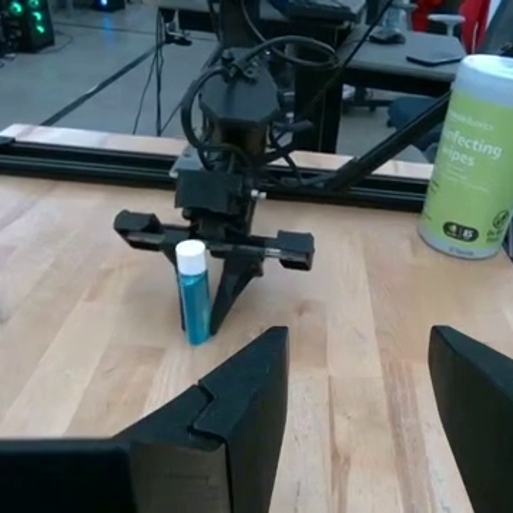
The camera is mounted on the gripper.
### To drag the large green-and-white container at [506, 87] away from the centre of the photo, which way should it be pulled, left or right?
right

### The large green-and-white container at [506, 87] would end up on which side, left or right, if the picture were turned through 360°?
right

